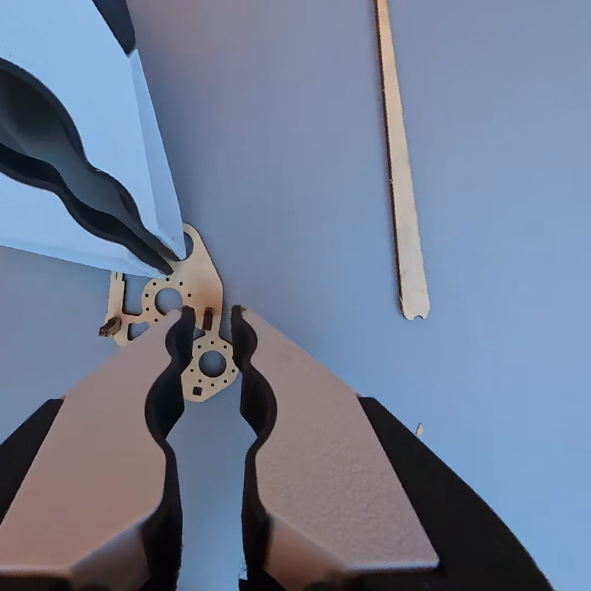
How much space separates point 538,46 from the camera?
0.159m

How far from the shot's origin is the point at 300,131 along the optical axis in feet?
0.510

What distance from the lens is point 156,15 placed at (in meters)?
0.147

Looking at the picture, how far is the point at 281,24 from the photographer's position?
15.1cm

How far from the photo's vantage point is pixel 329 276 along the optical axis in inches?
6.40

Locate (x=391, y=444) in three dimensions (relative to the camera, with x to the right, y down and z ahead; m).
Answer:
(0.017, 0.029, 0.086)

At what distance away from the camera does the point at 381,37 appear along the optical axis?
0.151 metres

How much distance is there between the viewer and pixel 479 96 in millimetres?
160

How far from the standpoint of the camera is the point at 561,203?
167 millimetres

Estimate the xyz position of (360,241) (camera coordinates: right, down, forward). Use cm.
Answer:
(1.9, -1.7, 16.2)

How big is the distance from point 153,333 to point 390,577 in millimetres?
78

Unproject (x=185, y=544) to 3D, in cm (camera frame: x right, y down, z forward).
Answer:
(-4.7, 10.5, 17.1)

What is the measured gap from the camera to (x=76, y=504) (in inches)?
2.50

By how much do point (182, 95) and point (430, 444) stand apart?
0.493 feet
